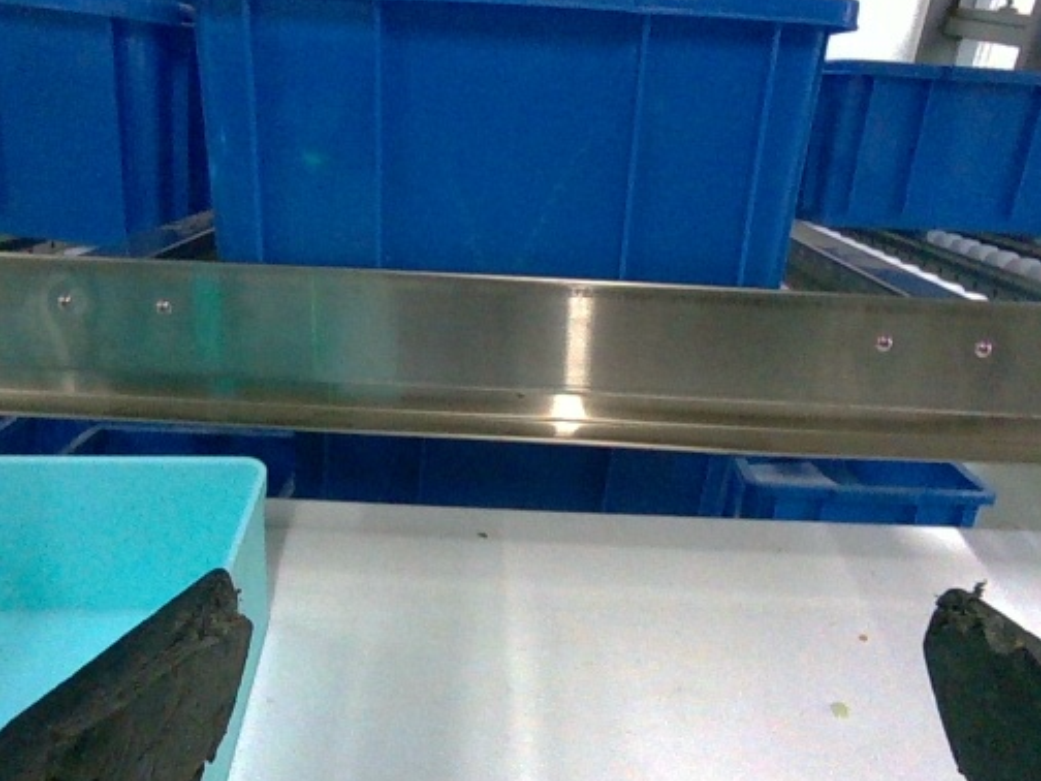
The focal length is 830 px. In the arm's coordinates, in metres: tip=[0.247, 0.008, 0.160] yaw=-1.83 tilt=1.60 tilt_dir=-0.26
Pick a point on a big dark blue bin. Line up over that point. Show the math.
Big dark blue bin: pixel (494, 118)
Spot straight below the gripper: below the picture
Gap right in the picture ≈ -0.022 m
Gap up in the picture ≈ 0.385 m
Picture right, in the arm's axes = (cos(yaw), sin(yaw)) = (cos(-1.83), sin(-1.83)) = (-0.256, -0.967)
Picture up, in the arm's axes = (-sin(yaw), cos(yaw)) = (0.967, -0.256)
Move = gap right × picture right + gap up × picture up = -0.022 × (-0.256, -0.967) + 0.385 × (0.967, -0.256) = (0.378, -0.077) m
New position = tip + move = (0.247, 0.008) + (0.378, -0.077) = (0.625, -0.069) m
Distance to move = √(0.378² + (-0.077)²) = 0.386 m
Lined up before the move (within 0.02 m)? 0.386 ≥ 0.02, so no
